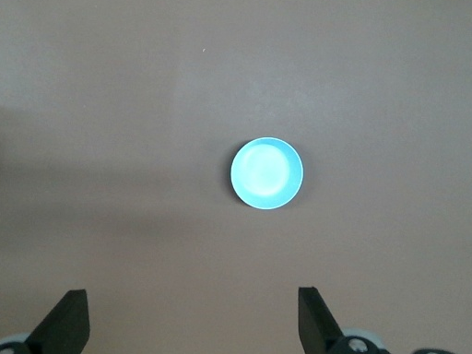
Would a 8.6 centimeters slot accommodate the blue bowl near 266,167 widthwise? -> No
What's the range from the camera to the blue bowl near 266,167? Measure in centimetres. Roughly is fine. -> 63
